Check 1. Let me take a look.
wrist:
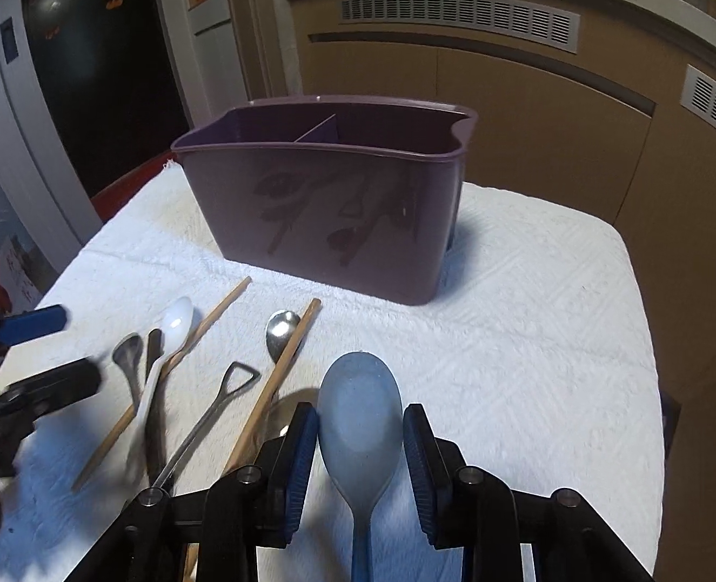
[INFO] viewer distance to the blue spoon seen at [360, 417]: 12 cm
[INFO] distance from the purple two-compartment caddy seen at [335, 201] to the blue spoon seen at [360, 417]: 11 cm
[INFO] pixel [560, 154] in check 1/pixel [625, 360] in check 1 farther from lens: Pixel [560, 154] in check 1
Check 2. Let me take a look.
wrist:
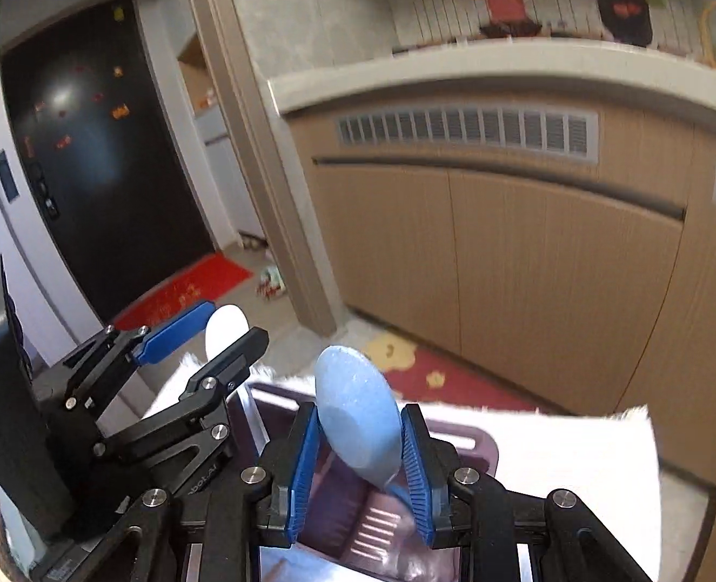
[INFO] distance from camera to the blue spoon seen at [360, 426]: 11 cm
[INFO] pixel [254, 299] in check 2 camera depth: 161 cm
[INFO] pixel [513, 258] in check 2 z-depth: 59 cm
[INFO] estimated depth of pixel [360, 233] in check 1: 18 cm
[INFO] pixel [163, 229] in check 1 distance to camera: 31 cm
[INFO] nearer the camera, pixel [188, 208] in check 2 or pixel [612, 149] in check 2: Pixel [612, 149] in check 2
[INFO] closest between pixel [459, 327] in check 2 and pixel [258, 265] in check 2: Pixel [459, 327] in check 2
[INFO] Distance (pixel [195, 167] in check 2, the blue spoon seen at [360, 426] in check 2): 230 cm
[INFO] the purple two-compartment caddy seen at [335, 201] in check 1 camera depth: 17 cm
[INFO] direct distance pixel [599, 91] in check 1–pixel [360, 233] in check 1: 55 cm
